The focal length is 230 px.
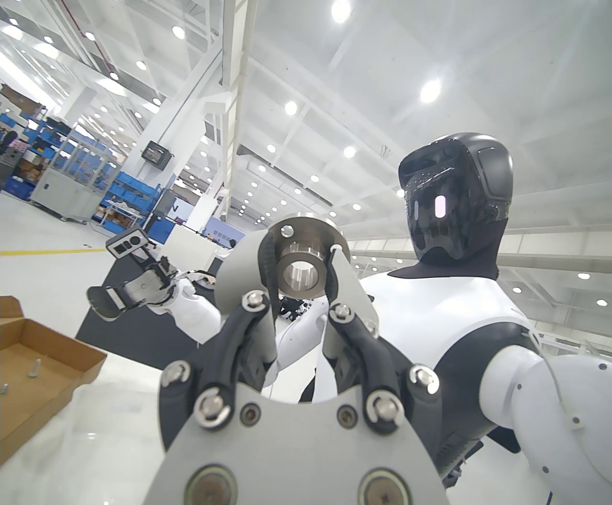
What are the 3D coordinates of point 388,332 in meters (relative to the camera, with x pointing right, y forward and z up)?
(0.121, 0.300, -0.101)

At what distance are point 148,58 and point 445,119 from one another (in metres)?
6.41

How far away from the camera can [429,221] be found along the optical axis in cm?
41.0

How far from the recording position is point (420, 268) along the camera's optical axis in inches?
16.52

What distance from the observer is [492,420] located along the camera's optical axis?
0.25 metres

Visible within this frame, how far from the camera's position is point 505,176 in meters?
0.35

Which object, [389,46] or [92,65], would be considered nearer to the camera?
[389,46]

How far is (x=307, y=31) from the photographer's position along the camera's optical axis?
139.33 inches

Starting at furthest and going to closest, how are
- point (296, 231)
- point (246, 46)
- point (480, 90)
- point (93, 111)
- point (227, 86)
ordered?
point (93, 111)
point (227, 86)
point (246, 46)
point (480, 90)
point (296, 231)

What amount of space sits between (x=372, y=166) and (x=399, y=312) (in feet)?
18.20

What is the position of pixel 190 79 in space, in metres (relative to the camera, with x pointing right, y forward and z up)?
(-2.509, 5.065, 4.094)

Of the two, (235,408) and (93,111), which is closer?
(235,408)

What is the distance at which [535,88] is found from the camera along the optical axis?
8.766ft

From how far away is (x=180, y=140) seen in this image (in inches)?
209.53

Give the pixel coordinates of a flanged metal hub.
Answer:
(311, 228)

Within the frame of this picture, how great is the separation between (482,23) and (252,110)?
15.446 feet

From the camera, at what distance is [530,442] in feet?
0.58

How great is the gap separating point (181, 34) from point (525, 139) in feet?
21.48
